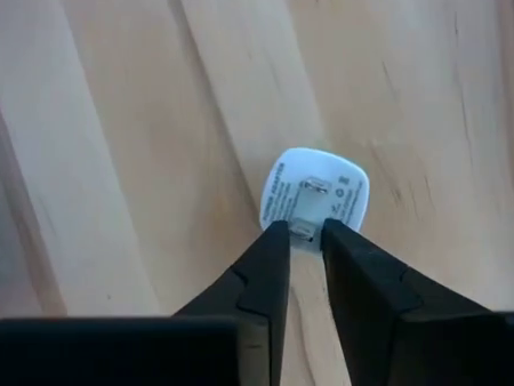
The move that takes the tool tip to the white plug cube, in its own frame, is 0.1 centimetres right, 1.4 centimetres up and 0.5 centimetres forward.
